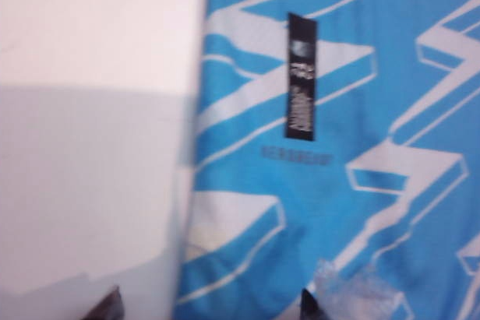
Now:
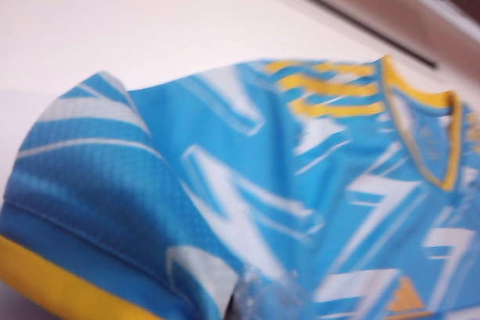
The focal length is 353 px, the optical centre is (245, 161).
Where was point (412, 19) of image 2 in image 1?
out of view
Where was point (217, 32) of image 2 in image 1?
out of view
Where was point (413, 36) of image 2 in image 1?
out of view
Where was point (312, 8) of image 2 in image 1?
out of view
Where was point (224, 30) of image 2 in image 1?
out of view
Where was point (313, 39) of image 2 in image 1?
out of view
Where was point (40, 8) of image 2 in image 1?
out of view
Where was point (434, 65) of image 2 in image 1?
out of view
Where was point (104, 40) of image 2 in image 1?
out of view
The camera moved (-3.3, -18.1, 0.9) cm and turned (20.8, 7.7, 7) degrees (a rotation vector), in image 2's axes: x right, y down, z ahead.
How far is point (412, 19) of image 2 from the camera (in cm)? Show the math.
Same point in image 1: out of view, so can't triangulate
Depth ~ 48.7 cm
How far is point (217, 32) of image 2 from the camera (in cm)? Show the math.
Same point in image 1: out of view, so can't triangulate
Depth ~ 25.1 cm
